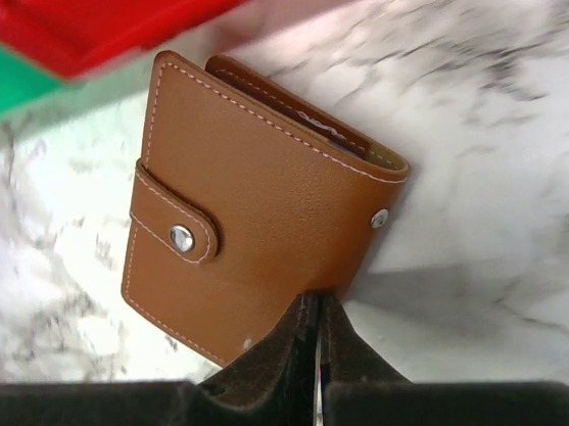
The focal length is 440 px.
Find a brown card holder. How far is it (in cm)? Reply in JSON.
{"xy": [266, 186], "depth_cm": 13.0}
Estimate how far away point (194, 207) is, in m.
0.143
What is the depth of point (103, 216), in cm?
19.6
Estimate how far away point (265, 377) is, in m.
0.079
